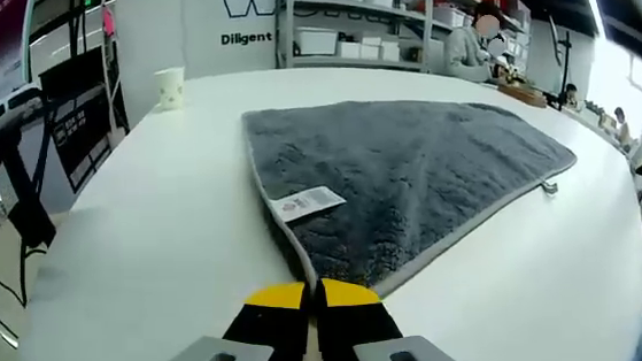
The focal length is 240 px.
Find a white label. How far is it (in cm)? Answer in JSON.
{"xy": [310, 201], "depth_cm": 18.7}
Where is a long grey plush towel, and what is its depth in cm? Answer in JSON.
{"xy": [423, 170], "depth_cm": 23.0}
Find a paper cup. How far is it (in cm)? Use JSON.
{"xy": [170, 81], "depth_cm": 41.2}
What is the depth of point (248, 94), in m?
0.527
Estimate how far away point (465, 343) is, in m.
0.088
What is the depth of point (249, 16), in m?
2.071
